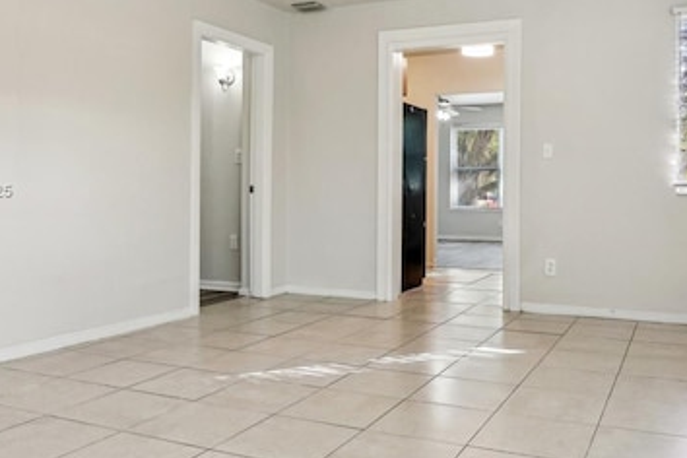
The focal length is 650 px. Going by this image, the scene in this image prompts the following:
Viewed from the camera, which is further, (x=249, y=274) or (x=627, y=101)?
(x=249, y=274)

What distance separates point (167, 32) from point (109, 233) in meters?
1.44

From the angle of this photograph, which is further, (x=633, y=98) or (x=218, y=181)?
(x=218, y=181)

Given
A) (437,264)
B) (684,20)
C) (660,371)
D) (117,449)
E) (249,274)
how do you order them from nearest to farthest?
(117,449) → (660,371) → (684,20) → (249,274) → (437,264)

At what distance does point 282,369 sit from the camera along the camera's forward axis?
338cm

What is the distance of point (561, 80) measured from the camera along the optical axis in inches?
184

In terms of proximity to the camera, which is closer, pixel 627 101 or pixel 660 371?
pixel 660 371

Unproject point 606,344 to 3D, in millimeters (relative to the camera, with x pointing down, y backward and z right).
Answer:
(688, -3845, 1580)

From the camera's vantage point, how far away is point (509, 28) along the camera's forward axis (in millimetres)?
4812

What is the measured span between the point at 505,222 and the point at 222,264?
2.67m

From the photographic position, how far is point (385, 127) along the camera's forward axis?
537 cm

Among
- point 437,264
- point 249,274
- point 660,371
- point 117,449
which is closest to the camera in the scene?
point 117,449

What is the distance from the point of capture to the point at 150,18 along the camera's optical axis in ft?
14.2

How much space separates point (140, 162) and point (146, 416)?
2066 millimetres

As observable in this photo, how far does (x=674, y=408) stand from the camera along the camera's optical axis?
2704 mm

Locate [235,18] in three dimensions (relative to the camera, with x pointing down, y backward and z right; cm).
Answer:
(-166, -508, -84)

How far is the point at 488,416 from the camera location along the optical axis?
2.65 meters

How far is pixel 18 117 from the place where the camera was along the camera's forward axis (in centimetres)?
355

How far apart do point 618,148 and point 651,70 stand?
585 millimetres

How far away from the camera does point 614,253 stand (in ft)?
15.1

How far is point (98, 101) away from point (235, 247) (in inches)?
89.3

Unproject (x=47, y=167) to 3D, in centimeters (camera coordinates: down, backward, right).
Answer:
(-35, -372, -164)

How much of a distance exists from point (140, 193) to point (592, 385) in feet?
9.75
